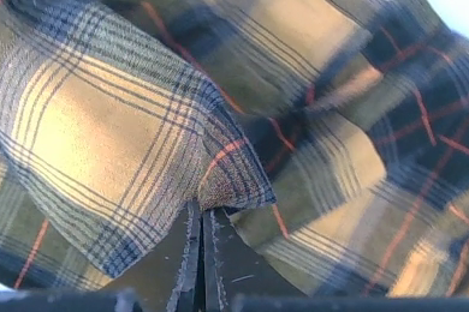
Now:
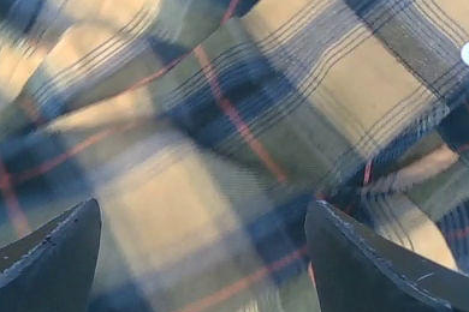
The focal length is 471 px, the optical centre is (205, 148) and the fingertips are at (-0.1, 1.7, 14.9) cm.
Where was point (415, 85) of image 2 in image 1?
[339, 16]
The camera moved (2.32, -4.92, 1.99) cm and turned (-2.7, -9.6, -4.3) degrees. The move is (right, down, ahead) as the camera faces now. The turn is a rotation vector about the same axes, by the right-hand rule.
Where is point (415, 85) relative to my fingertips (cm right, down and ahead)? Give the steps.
Same point in image 1: (339, 16)
Lens distortion: small
With the camera's turn undone = (339, 16) rotated by (2.7, 9.6, 4.3) degrees = (444, -4)
Parallax in y = -4 − 85 = -89 px
Pixels from centre = -4 − 148 = -152 px
Depth = (focal length × move down − pixels from centre × move ahead) / parallax = (471 × (-4.92) − (-152) × 1.99) / (-89) = (-2317.32 − (-302.48)) / (-89) = -2014.84 / (-89) = 22.6 cm
Right of the camera = (x − centre x) × depth / focal length = (415 − 205) × 22.6 / 471 = 10.1 cm
Down from the camera = (y − centre y) × depth / focal length = (85 − 148) × 22.6 / 471 = -3.0 cm
From the fingertips = (right, down, depth) − fingertips = (10.1, -3.0, 22.6) − (-0.1, 1.7, 14.9) = (10.2, -4.7, 7.7) cm
If I closed now, would that point be between the fingertips? no
